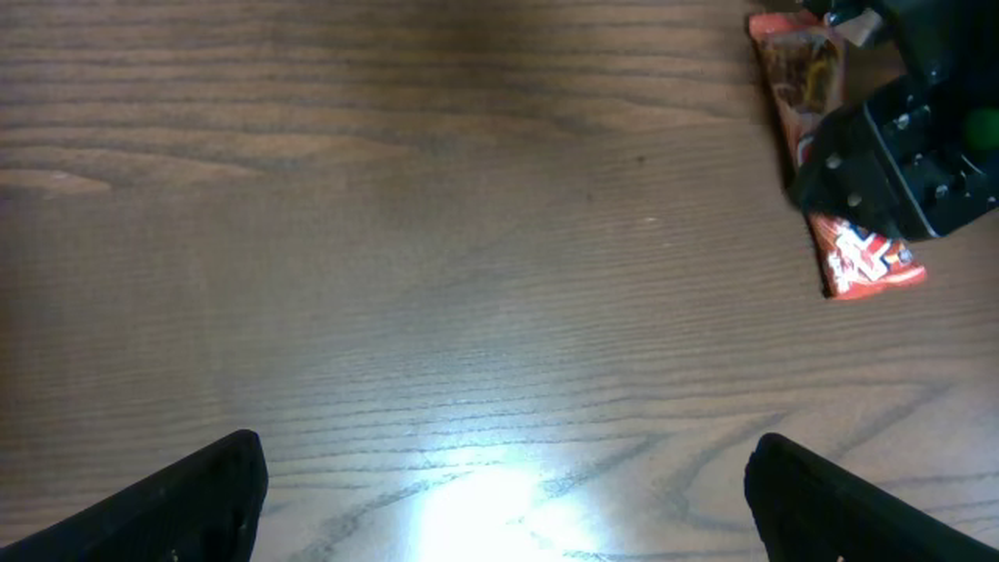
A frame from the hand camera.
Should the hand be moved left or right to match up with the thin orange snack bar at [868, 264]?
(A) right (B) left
(A)
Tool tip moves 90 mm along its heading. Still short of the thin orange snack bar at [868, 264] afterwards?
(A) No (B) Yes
(B)
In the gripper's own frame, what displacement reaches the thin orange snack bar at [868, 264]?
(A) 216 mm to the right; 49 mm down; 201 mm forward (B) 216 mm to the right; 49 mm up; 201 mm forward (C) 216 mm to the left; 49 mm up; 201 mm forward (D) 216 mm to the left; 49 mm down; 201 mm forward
(A)
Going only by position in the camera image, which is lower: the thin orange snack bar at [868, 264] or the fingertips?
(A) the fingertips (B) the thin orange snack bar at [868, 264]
(A)
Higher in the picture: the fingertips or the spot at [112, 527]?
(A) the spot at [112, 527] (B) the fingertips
(B)
